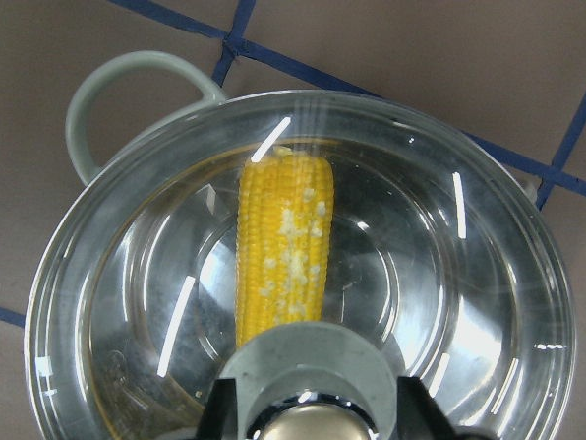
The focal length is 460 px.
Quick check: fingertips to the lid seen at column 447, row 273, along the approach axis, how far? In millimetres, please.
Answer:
110
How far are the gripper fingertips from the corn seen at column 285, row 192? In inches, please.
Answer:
4.0
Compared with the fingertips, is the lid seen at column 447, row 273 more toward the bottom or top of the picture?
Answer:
top
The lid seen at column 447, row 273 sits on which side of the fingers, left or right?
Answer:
right
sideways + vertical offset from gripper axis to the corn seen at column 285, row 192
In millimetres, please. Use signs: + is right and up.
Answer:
-11, 73
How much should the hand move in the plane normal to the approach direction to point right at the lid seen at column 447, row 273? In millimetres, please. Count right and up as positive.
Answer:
84, 26
